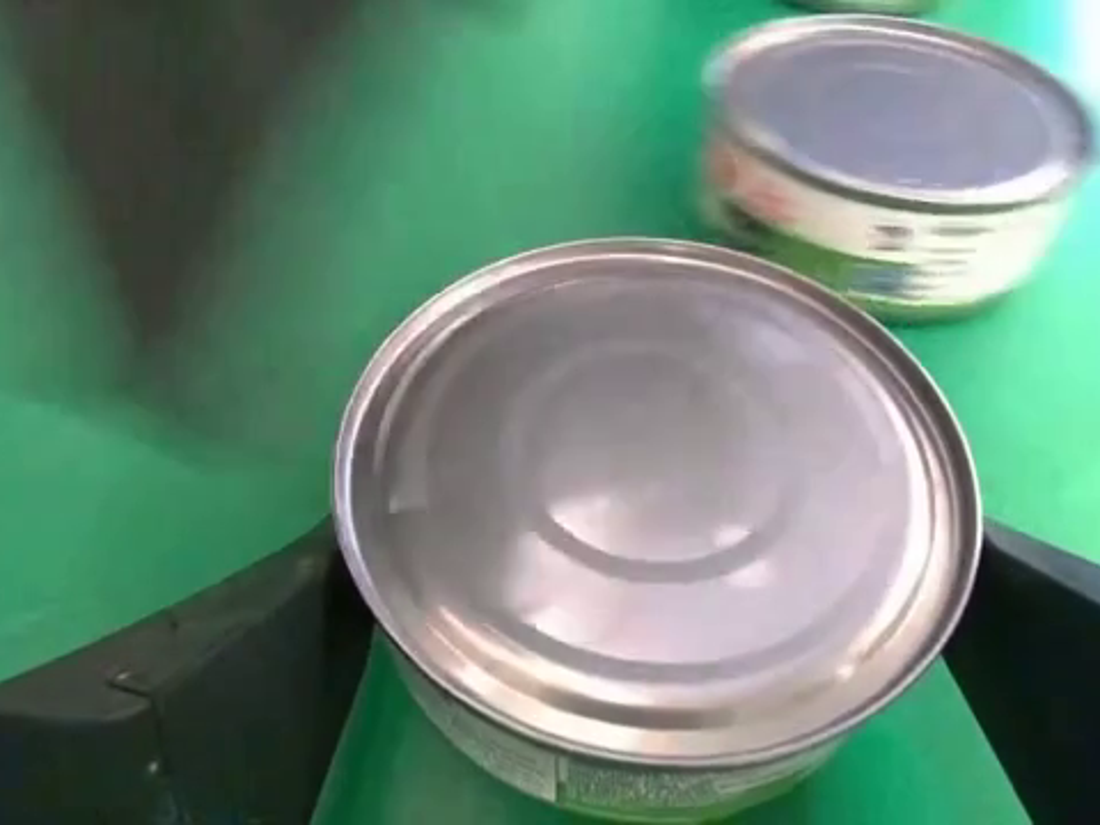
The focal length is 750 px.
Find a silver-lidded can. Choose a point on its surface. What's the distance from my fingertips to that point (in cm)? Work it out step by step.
Where the fingertips would meet: pixel (652, 542), depth: about 10.9 cm
Silver-lidded can: pixel (658, 496), depth: about 9.6 cm
Forward = object depth - fingertip depth = 9.6 - 10.9 = -1.3 cm
Right of the fingertips: about 0.0 cm
Down from the fingertips: about -0.8 cm
Total distance = sqrt(forward^2 + right^2 + down^2) = sqrt((-1.3)^2 + 0.0^2 + (-0.8)^2) = 1.5 cm
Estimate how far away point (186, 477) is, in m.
0.135
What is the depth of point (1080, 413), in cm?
15.2
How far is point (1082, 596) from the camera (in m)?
0.075
